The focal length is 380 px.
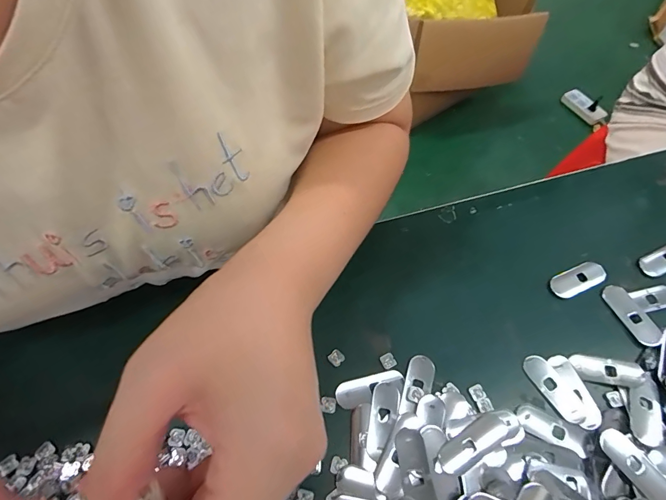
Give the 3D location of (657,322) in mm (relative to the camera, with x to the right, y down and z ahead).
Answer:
(252, 57, 294)

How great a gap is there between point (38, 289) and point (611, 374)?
378 mm

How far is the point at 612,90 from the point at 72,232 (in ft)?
5.71

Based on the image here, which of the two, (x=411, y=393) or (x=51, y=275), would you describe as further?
(x=411, y=393)

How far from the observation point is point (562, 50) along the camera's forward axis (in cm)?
155.5

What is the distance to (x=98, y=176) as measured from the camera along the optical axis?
183 mm

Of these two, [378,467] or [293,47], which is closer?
[293,47]

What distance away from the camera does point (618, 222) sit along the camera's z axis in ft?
1.15

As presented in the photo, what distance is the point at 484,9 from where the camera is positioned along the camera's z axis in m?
1.14

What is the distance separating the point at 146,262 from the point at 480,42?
1287 mm

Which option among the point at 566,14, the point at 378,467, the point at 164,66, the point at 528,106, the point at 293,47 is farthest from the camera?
the point at 566,14

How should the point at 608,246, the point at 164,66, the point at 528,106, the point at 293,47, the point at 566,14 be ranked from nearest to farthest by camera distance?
the point at 164,66, the point at 293,47, the point at 608,246, the point at 528,106, the point at 566,14

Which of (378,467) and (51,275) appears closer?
(51,275)

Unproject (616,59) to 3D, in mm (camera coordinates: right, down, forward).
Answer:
(1142, -766, 1522)

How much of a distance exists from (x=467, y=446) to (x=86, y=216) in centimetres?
26.2

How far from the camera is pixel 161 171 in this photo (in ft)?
0.63

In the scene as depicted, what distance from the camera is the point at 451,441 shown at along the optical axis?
246 millimetres

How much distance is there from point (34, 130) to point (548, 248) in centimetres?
36.3

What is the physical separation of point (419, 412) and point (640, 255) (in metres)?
0.24

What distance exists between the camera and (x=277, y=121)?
0.22m

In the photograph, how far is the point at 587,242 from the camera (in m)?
0.34

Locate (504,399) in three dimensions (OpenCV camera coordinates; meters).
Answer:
(0.121, 0.106, 0.267)

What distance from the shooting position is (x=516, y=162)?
134.5 centimetres
